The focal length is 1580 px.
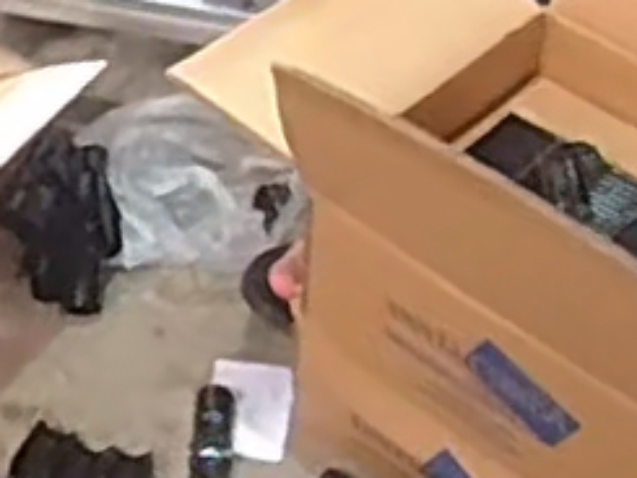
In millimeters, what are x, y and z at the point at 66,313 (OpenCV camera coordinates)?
(-206, 60, 1294)

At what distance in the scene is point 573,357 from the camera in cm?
92.0

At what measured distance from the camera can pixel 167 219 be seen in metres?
1.345

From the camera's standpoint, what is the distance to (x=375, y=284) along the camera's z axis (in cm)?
104.2

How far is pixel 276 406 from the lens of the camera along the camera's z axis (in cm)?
123.7

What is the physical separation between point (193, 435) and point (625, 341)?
44.0 centimetres

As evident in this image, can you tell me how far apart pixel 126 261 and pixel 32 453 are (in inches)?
8.25

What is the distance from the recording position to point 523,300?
3.037 ft

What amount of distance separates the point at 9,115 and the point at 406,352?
1.308 feet

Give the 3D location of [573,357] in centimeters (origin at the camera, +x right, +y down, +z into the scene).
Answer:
(14.8, 6.8, 92.0)

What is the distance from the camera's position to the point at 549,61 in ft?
3.899

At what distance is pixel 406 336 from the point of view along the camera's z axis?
1.040 m

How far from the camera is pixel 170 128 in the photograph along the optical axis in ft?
4.663

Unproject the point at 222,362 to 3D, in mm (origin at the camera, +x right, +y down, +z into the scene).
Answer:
(-77, 98, 1263)

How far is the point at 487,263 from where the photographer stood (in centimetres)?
92.6
